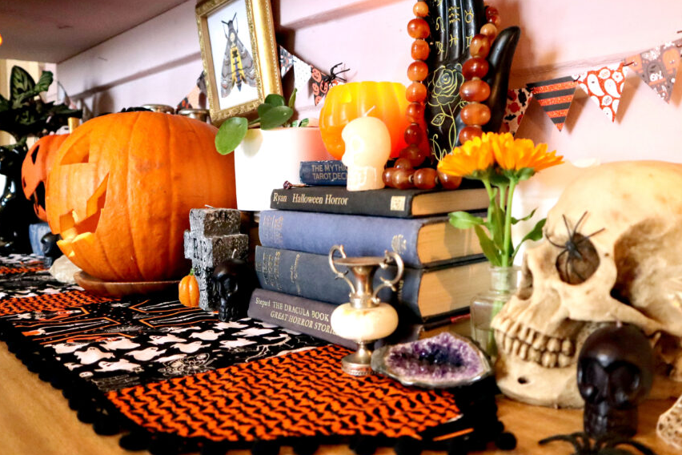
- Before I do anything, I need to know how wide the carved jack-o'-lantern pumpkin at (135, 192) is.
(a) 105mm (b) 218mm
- (b)
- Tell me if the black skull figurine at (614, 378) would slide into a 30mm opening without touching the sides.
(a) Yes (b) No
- (b)
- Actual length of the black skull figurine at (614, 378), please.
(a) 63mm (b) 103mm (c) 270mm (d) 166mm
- (a)
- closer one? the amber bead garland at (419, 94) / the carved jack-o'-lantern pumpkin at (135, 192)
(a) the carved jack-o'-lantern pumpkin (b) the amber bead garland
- (b)
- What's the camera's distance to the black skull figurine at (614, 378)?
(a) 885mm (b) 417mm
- (b)
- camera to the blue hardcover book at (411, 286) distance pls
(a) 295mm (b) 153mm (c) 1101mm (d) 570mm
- (d)
